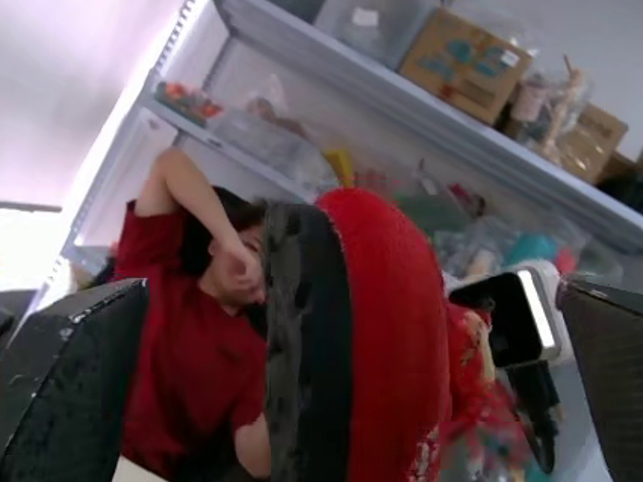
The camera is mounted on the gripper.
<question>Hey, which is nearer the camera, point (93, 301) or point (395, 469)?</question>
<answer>Point (93, 301).</answer>
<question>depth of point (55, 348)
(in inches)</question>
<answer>Approximately 2.7 inches.</answer>
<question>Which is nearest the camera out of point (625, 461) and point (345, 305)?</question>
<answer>Point (625, 461).</answer>
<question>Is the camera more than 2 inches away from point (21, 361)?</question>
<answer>Yes.</answer>
